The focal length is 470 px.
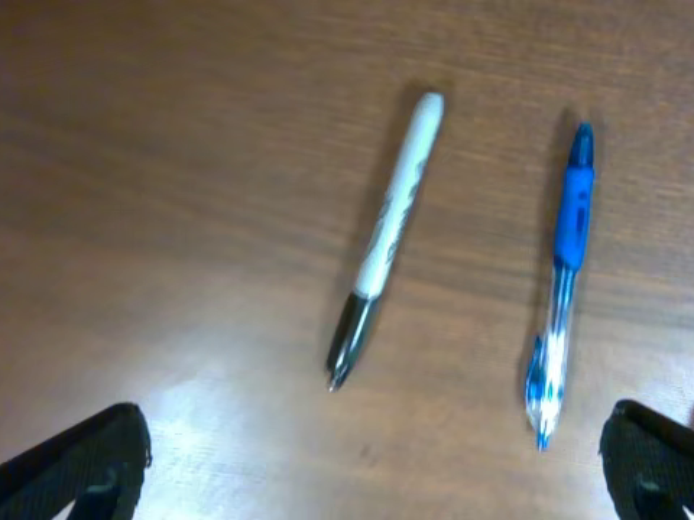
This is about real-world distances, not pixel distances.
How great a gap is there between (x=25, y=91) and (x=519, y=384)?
259 millimetres

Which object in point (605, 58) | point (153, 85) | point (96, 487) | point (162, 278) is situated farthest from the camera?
point (162, 278)

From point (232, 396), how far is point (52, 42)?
0.179 m

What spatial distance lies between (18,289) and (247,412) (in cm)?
13.2

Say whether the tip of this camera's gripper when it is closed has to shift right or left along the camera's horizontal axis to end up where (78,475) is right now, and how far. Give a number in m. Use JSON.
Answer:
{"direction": "left", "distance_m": 0.049}

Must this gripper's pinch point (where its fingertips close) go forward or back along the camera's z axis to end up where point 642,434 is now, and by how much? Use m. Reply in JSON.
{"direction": "back", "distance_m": 0.018}

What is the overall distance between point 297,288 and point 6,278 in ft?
0.497

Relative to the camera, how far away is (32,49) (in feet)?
0.699

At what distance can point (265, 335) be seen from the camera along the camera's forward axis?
9.03 inches

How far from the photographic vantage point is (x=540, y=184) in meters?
0.186

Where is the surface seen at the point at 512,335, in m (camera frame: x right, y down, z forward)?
(0.074, 0.034, 0.205)

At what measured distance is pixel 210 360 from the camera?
0.784 ft

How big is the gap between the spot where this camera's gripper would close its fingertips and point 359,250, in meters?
0.120

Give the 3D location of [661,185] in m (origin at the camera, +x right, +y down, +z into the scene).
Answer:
(0.126, -0.030, 0.177)

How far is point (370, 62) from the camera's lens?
18.7 cm

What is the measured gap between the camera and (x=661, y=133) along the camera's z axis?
6.79 inches

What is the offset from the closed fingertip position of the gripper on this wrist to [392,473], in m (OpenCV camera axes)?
(0.017, 0.075, 0.142)

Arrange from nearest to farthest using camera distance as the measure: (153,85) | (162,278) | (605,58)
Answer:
(605,58) < (153,85) < (162,278)

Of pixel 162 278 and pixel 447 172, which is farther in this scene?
pixel 162 278

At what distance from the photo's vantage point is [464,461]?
0.228 m

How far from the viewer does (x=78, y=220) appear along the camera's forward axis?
0.232 m

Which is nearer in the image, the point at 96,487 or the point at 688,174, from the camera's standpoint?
the point at 96,487

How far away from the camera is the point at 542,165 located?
18.4 centimetres

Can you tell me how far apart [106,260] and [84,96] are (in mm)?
75

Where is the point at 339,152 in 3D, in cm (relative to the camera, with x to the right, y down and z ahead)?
(-0.3, -4.5, 19.9)

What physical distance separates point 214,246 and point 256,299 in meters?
0.031

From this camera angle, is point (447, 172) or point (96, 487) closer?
point (96, 487)
